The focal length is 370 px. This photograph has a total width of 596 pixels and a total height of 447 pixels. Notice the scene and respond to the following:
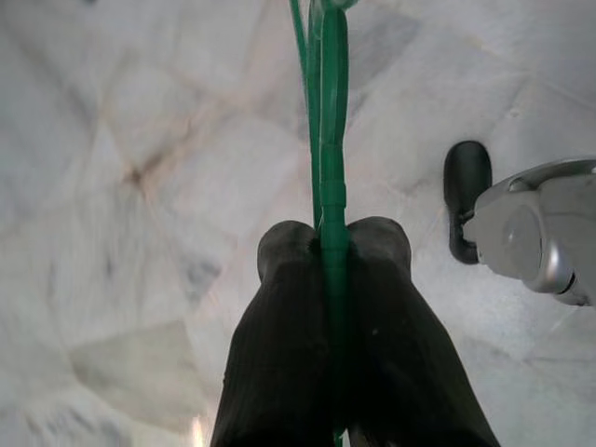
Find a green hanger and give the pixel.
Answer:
(325, 140)

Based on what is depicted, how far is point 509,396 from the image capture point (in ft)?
2.00

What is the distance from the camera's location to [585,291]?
227 millimetres

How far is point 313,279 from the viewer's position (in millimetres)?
69

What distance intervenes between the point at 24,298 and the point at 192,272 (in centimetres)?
47.3

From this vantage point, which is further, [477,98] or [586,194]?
[477,98]

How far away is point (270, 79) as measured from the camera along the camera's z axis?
0.64 meters

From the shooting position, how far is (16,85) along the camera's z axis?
857mm

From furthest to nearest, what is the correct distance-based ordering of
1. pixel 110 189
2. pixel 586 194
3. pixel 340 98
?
pixel 110 189, pixel 586 194, pixel 340 98

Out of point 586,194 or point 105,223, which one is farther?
point 105,223

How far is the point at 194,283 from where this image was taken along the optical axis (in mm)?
745

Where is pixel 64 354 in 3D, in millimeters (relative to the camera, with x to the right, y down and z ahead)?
(-547, 309, 868)

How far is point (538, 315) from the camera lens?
57.3 centimetres

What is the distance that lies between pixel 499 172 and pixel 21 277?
104.0 cm

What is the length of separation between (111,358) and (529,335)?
83.3cm

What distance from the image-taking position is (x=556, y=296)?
0.912ft

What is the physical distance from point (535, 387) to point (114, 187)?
856 mm

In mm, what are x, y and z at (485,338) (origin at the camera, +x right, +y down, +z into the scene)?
(308, 189, 606)
